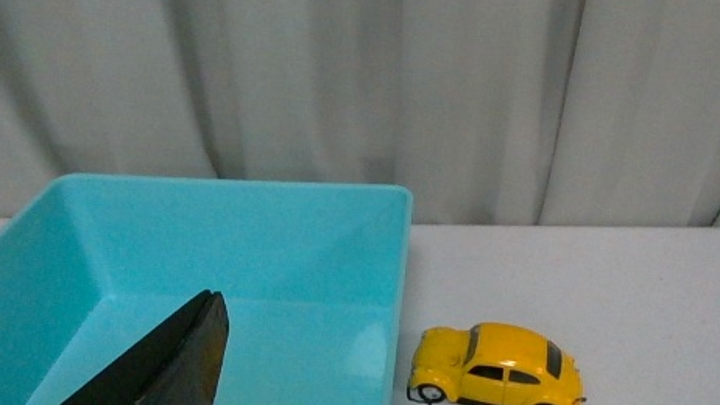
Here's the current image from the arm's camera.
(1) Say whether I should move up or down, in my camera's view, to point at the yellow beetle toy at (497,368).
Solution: Down
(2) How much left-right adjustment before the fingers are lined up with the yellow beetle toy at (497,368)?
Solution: Right: 4.3 cm
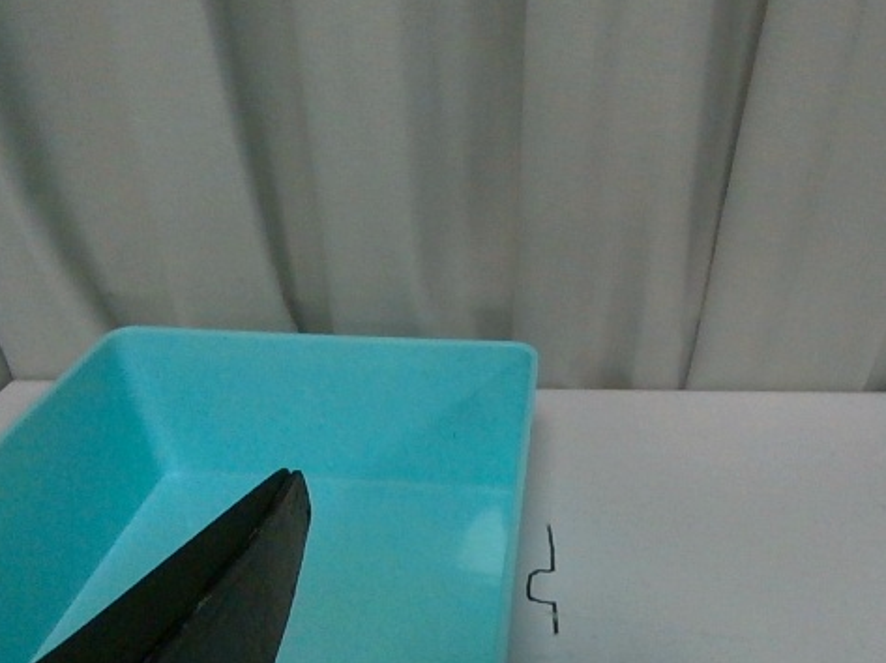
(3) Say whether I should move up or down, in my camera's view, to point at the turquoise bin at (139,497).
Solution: Down
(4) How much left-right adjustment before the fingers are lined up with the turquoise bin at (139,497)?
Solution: Left: 24.0 cm
